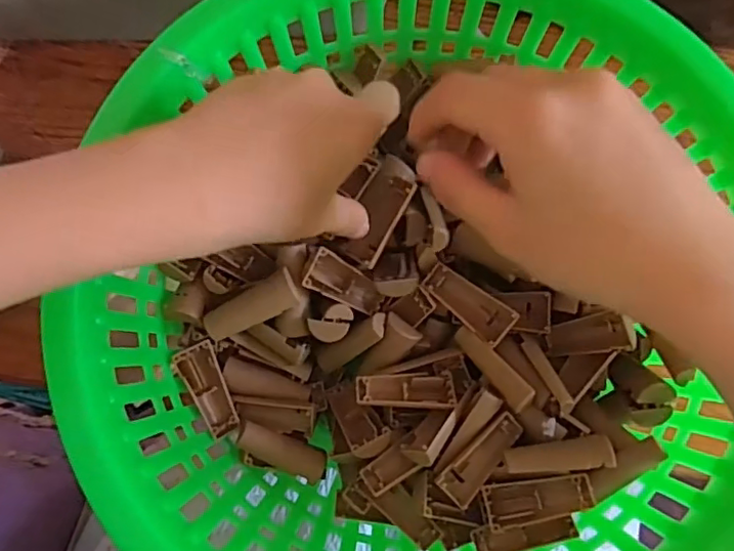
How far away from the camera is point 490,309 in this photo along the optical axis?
0.317 meters

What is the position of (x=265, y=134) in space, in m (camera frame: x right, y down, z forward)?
(-0.037, -0.052, 0.222)

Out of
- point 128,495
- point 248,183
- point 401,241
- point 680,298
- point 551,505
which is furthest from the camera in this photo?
point 401,241

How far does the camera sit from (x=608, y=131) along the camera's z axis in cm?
19.2

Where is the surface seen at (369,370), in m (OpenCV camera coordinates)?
(0.001, 0.051, 0.327)

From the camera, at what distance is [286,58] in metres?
0.312

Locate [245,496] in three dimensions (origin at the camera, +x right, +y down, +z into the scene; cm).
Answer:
(-6.1, 11.1, 30.4)

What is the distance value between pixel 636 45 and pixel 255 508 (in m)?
0.292

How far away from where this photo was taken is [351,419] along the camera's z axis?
1.055 feet

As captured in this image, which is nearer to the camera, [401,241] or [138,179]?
[138,179]

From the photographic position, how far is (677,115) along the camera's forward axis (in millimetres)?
296

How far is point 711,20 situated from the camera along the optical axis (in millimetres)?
378

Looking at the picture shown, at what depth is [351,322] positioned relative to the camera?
0.320 metres

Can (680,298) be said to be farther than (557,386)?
No

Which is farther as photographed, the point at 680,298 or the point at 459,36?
the point at 459,36

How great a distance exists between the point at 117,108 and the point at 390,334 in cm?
17.0

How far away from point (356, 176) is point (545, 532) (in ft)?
0.655

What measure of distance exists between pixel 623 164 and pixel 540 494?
0.565 ft

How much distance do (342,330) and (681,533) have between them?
0.580 feet

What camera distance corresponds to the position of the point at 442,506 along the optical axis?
0.299 m

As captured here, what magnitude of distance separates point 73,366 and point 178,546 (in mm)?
86

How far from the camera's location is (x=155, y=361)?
0.982 ft

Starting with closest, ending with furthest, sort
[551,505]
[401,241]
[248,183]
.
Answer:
1. [248,183]
2. [551,505]
3. [401,241]
